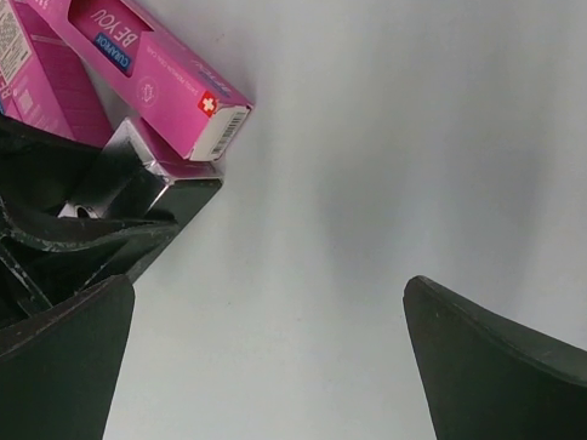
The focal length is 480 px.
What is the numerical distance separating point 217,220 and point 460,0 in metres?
0.163

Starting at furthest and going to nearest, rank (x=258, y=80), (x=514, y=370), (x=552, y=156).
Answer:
(x=258, y=80) → (x=552, y=156) → (x=514, y=370)

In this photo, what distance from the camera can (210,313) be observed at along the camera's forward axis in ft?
0.932

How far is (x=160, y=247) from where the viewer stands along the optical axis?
267mm

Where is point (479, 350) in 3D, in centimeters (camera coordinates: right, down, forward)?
(3.8, 2.7, 9.8)

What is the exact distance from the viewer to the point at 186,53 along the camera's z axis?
0.820ft

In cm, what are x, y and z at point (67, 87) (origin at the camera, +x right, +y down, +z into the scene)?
(-14.0, -8.2, 28.7)

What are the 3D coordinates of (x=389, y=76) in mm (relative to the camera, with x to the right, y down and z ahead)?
(44, -66, 221)

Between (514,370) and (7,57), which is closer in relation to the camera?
(514,370)

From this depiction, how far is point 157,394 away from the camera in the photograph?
0.313 meters

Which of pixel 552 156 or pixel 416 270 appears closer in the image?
pixel 552 156

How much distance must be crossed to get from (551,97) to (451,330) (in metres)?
0.127

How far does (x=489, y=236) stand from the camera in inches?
8.22

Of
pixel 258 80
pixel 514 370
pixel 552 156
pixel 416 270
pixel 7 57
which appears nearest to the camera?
pixel 514 370

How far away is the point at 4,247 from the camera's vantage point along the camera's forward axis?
0.575ft

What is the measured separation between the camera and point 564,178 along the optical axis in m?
0.194

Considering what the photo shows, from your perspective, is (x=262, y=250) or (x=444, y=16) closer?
(x=444, y=16)

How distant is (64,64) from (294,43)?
155 mm

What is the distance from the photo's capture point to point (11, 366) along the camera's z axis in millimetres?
79

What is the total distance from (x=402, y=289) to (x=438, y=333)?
0.355 ft

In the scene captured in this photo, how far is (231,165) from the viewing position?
265mm

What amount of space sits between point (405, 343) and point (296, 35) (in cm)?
16.1

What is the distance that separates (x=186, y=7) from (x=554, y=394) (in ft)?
0.867
